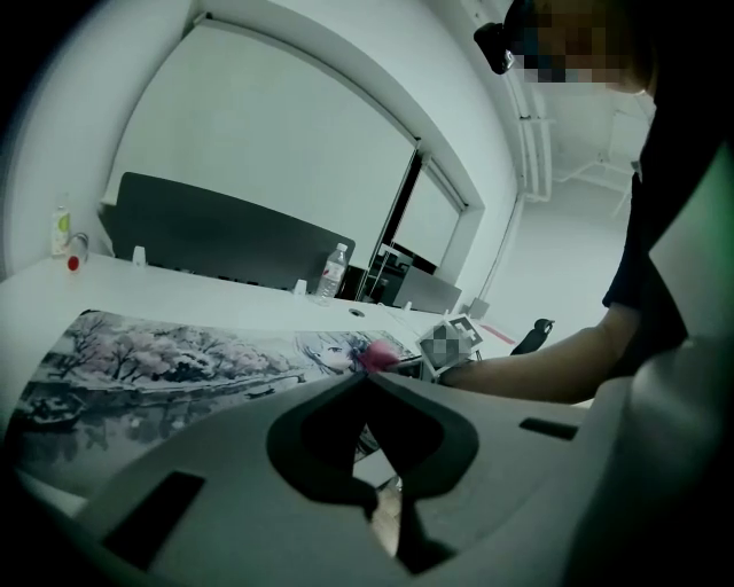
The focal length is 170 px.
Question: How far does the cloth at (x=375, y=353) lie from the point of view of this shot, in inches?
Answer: 14.3

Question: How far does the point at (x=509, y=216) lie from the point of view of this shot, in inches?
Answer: 75.3

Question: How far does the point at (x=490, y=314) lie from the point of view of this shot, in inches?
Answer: 87.6

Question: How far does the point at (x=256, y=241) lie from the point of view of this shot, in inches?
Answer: 18.2

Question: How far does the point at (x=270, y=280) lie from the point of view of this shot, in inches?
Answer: 21.0

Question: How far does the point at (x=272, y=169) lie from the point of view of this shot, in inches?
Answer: 20.9

